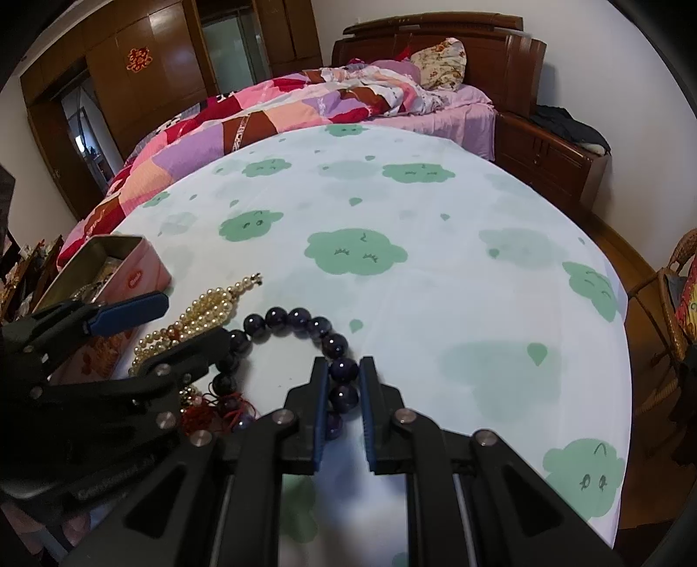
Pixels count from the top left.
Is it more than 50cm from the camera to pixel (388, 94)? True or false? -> true
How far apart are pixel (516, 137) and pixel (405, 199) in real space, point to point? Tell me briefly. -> Roughly 121.4cm.
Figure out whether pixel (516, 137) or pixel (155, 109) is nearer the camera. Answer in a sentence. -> Pixel (516, 137) is in front.
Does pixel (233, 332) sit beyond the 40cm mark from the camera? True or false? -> false
